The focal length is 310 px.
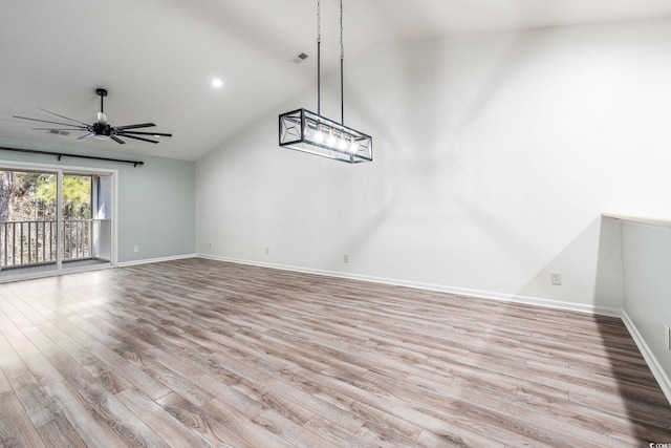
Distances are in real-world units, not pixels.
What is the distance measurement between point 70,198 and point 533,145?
855 cm

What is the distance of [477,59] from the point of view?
4137mm

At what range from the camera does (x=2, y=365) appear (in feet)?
7.66

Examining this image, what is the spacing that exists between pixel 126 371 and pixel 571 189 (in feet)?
15.6

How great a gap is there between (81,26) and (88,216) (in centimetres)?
482

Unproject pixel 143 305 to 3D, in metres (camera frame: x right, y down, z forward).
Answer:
(-2.40, 1.02, 3.85)

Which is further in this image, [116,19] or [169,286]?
[169,286]

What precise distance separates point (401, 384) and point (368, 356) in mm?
451

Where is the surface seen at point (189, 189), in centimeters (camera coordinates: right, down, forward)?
(-374, -88, 788)

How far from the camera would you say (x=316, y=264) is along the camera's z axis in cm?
572

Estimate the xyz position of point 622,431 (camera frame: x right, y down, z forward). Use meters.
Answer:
(1.48, 1.07, 1.59)

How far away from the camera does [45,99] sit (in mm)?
4527

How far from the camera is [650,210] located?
10.8 feet

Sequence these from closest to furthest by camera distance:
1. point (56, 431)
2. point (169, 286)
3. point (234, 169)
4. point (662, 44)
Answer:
point (56, 431), point (662, 44), point (169, 286), point (234, 169)

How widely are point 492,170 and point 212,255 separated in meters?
6.42

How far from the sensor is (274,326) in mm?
3133

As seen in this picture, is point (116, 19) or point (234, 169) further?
point (234, 169)

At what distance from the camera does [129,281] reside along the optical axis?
17.1ft

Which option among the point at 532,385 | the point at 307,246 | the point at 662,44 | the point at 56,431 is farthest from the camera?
the point at 307,246

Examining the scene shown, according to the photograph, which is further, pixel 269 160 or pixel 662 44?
pixel 269 160

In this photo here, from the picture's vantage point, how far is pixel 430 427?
65.0 inches

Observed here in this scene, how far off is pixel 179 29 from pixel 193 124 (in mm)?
2386

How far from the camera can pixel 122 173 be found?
668 centimetres
